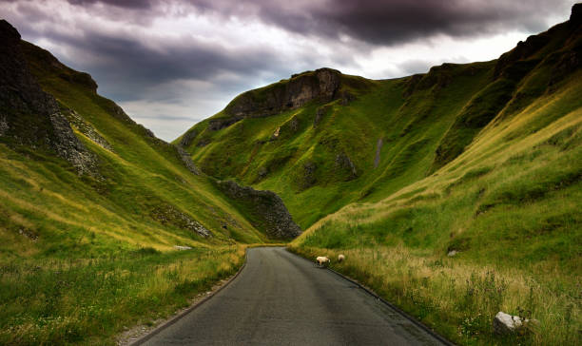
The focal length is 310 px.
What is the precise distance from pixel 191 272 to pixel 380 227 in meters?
27.9

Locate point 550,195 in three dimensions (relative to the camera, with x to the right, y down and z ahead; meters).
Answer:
(19.60, 1.69, 23.22)

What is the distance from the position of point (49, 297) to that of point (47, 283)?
2523 mm

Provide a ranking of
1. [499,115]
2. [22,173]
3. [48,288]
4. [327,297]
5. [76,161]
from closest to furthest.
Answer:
1. [48,288]
2. [327,297]
3. [22,173]
4. [76,161]
5. [499,115]

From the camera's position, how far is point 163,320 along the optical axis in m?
9.36

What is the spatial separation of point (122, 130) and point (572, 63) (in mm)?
104460

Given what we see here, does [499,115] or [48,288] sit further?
[499,115]

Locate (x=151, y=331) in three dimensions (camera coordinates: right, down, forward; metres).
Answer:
(-3.74, 4.25, 8.23)

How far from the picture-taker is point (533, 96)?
235 ft

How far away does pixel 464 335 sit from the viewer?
880cm

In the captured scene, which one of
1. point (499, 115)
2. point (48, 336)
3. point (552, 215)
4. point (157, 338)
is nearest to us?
point (48, 336)

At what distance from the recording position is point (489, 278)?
42.0ft

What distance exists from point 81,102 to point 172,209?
156 feet

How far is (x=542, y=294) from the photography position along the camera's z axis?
10.5m

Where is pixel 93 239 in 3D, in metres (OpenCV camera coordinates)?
(-18.61, 6.23, 28.95)

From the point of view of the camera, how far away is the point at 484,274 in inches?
533

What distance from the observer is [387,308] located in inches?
479

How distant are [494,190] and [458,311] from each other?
22.8 metres

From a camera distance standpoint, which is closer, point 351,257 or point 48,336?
point 48,336

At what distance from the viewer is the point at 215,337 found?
25.8 feet

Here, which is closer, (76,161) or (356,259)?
(356,259)

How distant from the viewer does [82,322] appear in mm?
7480

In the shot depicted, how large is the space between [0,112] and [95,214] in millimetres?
20213
